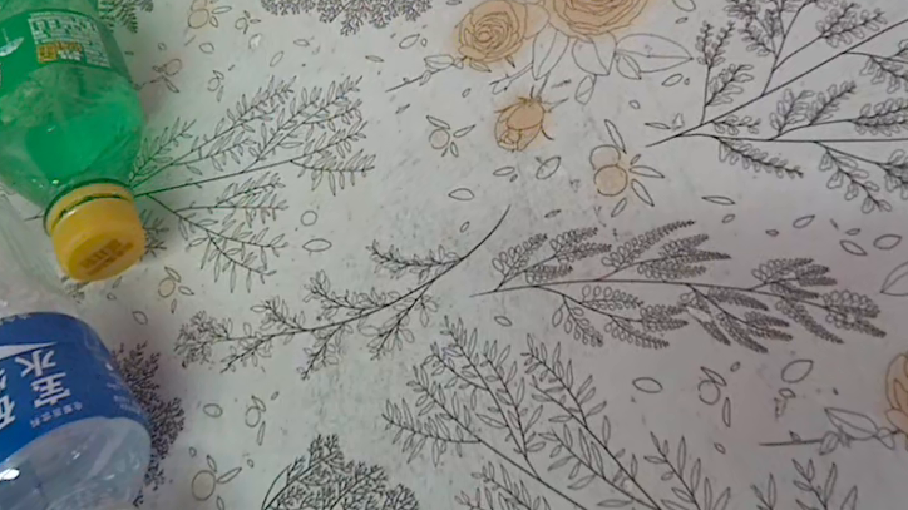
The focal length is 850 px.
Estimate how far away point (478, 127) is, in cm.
29.8
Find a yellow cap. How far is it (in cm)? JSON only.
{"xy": [97, 223], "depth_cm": 29.3}
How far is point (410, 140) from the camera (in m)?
0.306
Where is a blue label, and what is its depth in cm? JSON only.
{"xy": [29, 375], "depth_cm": 25.3}
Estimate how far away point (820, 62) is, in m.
0.260
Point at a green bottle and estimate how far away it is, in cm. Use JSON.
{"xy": [54, 98], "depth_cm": 30.9}
